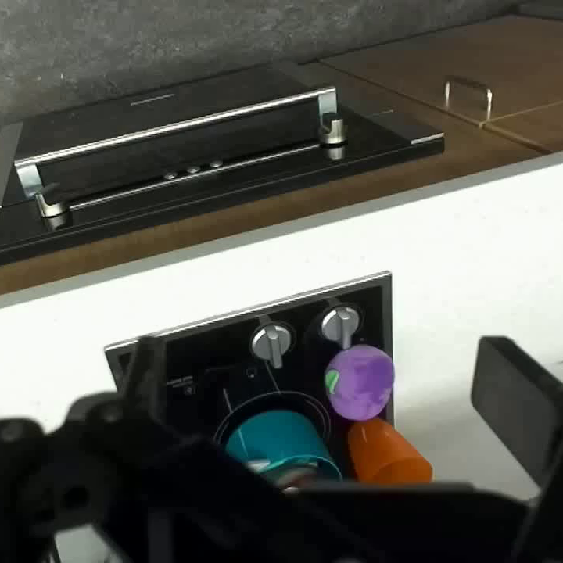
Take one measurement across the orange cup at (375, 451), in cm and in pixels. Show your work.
True size: about 7.6 cm
Endpoints: (349, 451), (416, 451)
Size in the image = 416 - 349 = 67 px
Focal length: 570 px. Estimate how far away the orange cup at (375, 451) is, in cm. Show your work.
Depth = focal length * true size / size in the image = 570 * 7.6 / 67 = 64.7 cm
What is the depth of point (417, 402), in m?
0.688
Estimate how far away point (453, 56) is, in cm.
102.5
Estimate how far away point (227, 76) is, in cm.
113.5
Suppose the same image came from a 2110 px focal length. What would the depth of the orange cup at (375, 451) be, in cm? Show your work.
Depth = focal length * true size / size in the image = 2110 * 7.6 / 67 = 239.3 cm
